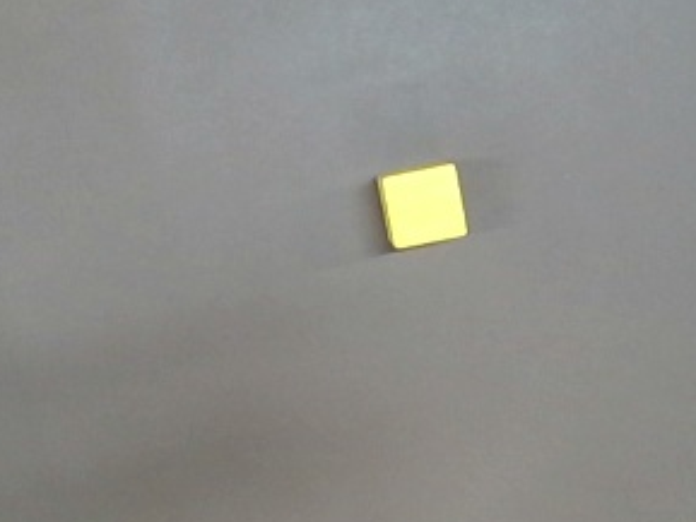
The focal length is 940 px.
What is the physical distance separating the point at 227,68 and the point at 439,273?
210 millimetres

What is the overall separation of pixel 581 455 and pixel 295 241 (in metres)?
0.27

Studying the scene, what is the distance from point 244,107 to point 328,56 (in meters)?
0.07

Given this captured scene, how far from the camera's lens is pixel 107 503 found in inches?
27.21

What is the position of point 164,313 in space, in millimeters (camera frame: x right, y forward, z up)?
(-132, 673, -38)

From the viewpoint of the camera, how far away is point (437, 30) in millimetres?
653

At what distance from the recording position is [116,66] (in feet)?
2.12

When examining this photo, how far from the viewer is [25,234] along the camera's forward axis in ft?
2.17

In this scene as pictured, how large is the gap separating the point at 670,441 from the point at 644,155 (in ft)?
0.71

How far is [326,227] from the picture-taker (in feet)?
2.20

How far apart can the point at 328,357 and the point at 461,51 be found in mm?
239

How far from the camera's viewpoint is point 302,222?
2.193ft

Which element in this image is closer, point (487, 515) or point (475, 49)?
point (475, 49)

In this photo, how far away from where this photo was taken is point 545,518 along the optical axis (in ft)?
2.32

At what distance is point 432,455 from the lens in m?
0.70

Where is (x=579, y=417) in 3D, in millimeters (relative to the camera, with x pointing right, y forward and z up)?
(172, 697, -116)

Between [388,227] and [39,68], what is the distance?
26.9cm

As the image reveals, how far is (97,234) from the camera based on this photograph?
66.3 cm

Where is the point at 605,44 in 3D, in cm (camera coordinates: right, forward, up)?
(18.2, 65.9, 15.3)

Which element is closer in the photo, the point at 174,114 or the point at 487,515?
the point at 174,114
